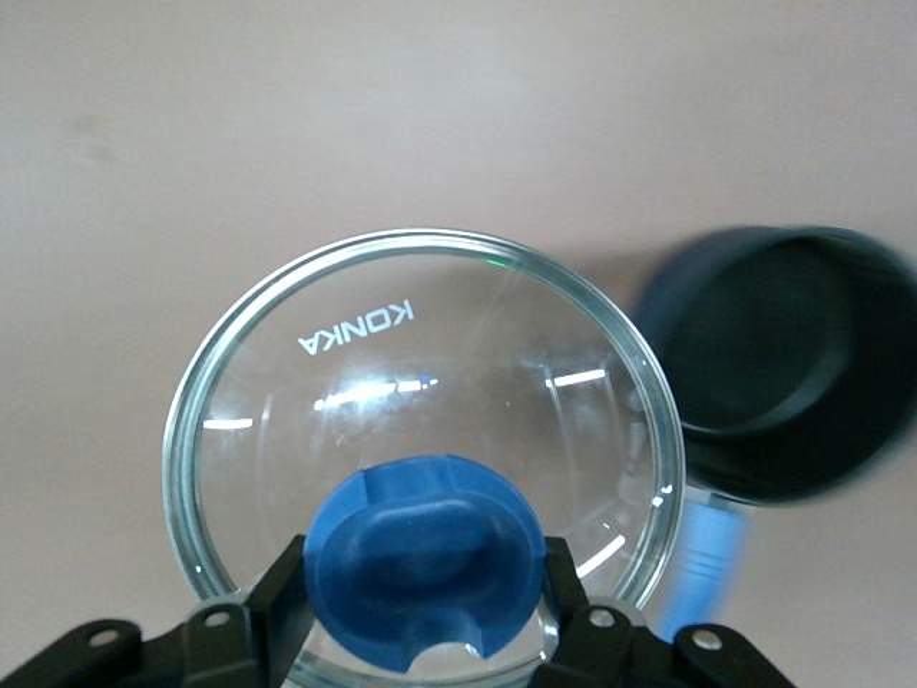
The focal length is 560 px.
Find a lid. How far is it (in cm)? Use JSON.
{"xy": [399, 344], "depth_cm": 18.2}
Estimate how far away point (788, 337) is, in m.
0.376
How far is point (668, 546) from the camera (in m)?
0.189
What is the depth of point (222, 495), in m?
0.192
